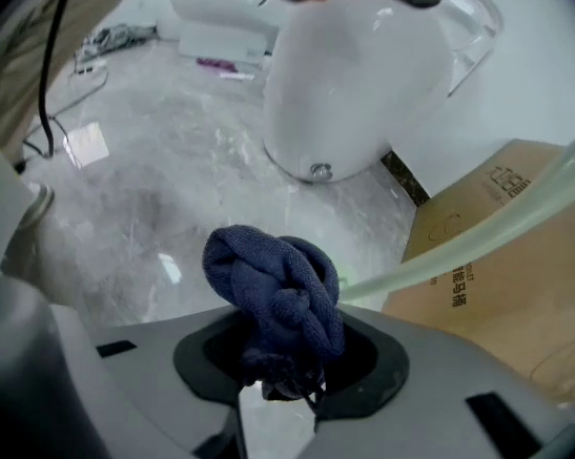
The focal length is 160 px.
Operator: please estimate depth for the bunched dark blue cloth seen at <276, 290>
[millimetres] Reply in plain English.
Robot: About 79 millimetres.
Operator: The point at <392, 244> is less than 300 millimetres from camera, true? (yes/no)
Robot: no
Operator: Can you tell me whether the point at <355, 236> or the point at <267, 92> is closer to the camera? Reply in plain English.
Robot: That's the point at <267, 92>.
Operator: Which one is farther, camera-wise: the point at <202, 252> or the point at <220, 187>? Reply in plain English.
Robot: That's the point at <220, 187>.
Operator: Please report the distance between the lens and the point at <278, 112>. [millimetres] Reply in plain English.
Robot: Around 286 millimetres.
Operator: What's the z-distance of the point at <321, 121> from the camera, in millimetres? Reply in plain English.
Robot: Approximately 265 millimetres.
